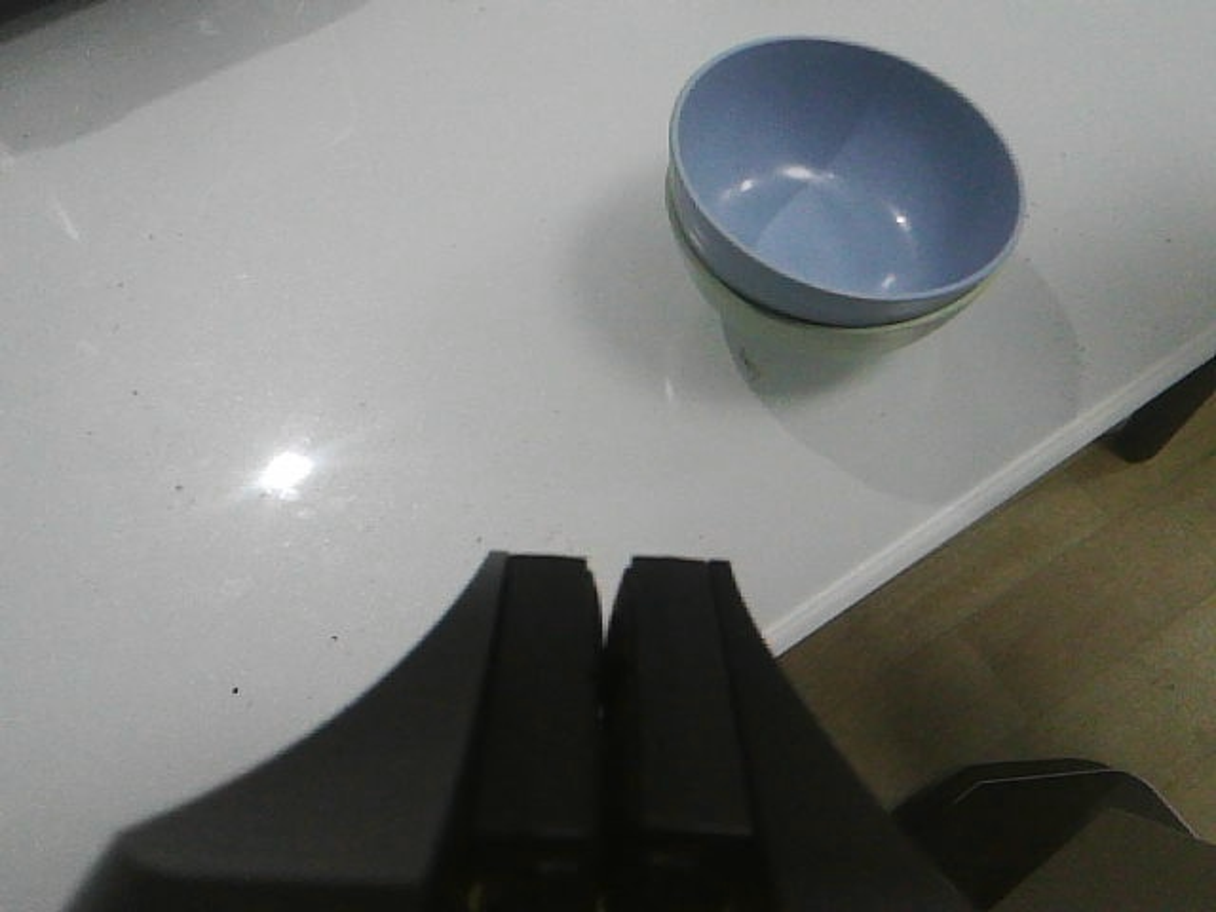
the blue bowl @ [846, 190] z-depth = 404 millimeters
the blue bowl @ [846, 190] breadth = 131 millimeters
